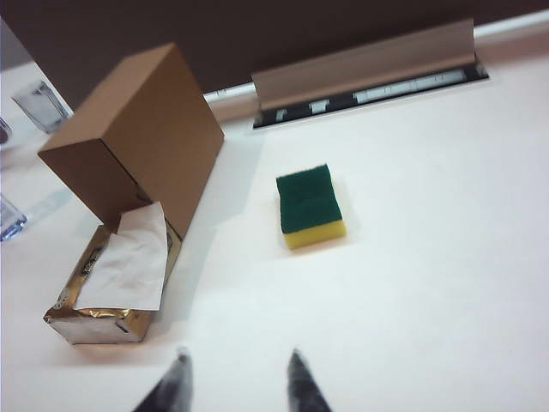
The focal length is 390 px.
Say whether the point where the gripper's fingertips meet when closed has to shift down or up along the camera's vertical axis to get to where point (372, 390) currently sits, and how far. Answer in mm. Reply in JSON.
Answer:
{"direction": "down", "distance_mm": 114}

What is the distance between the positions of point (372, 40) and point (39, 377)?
67.7 centimetres

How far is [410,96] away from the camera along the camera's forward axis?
0.604 metres

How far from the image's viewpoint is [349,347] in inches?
13.80

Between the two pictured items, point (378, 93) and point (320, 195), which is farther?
point (378, 93)

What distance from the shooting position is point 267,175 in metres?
0.570

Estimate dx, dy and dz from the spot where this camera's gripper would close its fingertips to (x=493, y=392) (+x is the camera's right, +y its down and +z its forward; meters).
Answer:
(0.169, 0.103, 0.196)

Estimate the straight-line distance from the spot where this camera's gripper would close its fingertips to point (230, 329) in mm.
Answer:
322

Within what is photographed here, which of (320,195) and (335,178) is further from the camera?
(335,178)

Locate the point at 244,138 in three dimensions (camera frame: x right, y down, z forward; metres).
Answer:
(-0.060, -0.113, 0.664)

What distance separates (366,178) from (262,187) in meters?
0.146

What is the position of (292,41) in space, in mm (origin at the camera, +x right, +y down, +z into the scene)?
(24, -284, 683)

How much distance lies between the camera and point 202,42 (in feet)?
2.292

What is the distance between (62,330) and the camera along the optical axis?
43.2cm

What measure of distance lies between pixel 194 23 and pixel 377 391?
62.7cm

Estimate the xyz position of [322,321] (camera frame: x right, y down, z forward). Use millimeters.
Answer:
(42, 112, 376)

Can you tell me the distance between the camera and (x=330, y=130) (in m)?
0.605

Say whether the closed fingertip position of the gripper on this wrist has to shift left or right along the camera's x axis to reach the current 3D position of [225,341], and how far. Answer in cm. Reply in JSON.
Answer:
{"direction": "left", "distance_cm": 4.6}

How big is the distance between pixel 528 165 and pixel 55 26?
77.7cm

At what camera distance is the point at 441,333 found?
33.4 cm

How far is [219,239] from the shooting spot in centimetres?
50.2

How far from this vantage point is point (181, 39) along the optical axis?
69.8cm

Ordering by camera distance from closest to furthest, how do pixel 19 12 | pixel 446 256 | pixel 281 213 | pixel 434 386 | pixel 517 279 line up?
pixel 434 386
pixel 517 279
pixel 446 256
pixel 281 213
pixel 19 12

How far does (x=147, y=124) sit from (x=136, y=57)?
16.5cm

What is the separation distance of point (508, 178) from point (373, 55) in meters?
0.332

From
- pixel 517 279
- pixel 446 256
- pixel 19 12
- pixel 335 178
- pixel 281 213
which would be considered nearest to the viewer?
pixel 517 279

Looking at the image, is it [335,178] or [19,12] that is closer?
[335,178]
